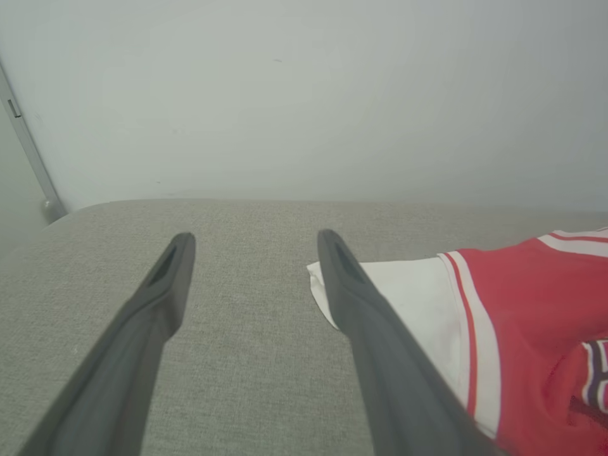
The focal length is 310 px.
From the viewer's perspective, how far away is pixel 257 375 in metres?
0.199

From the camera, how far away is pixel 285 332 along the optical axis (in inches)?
8.96

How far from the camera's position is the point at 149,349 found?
0.067 m

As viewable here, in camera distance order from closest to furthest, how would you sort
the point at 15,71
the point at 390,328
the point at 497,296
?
the point at 390,328
the point at 497,296
the point at 15,71

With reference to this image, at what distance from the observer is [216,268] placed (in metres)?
0.287

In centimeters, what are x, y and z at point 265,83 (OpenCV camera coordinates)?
(-6.7, -25.1, 52.0)

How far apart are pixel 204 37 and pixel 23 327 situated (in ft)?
1.580

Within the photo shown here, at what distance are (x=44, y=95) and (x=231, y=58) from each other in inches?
15.72

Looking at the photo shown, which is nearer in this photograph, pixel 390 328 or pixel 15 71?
pixel 390 328

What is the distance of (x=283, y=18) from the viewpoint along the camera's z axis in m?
0.468

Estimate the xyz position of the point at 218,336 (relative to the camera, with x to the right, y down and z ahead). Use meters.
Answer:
(-0.063, 0.079, 0.222)

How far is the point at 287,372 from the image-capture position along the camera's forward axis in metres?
0.202

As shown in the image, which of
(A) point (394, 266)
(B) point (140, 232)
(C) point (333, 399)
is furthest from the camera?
(B) point (140, 232)

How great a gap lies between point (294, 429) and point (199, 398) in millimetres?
60

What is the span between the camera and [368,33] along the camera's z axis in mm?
476

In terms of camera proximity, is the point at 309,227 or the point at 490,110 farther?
the point at 490,110

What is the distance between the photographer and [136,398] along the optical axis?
0.198 feet

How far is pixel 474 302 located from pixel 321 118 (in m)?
0.404

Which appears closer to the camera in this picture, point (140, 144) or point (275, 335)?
point (275, 335)

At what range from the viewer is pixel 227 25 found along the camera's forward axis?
474mm

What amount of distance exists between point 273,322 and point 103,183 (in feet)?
2.028

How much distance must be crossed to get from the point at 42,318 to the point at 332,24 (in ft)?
1.733

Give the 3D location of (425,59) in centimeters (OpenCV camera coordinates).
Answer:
(18.9, -26.5, 49.1)
